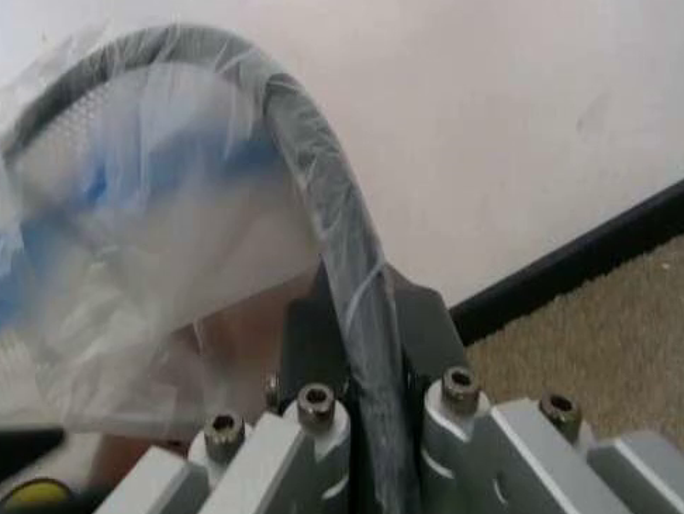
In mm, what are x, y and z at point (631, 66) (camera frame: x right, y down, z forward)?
(256, -126, 432)

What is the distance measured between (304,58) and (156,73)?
24.6 cm

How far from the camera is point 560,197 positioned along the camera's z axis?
1.592 ft

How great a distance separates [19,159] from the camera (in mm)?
164

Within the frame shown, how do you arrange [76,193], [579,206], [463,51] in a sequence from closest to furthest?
1. [76,193]
2. [463,51]
3. [579,206]

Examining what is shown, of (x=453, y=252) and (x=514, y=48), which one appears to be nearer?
(x=514, y=48)

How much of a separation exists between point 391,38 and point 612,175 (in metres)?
0.261

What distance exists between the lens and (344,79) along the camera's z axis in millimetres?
395

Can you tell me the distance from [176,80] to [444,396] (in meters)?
0.114

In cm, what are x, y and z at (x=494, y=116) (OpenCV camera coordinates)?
(13.8, -9.6, 43.3)

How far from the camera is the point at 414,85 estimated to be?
0.408m

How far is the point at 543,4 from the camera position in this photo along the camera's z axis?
39.5 centimetres

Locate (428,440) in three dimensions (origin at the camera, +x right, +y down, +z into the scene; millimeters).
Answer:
(17, 27, 91)

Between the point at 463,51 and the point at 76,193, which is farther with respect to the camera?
the point at 463,51

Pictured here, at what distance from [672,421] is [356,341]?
17.66 inches

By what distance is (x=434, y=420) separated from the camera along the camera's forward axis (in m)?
0.089

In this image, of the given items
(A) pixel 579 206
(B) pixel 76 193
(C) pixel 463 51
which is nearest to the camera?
(B) pixel 76 193

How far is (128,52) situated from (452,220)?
0.376 meters

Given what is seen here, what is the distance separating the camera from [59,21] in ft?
1.107

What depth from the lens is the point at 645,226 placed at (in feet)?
1.675

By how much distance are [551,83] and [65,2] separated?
40.8cm

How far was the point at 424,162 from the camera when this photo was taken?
17.44 inches
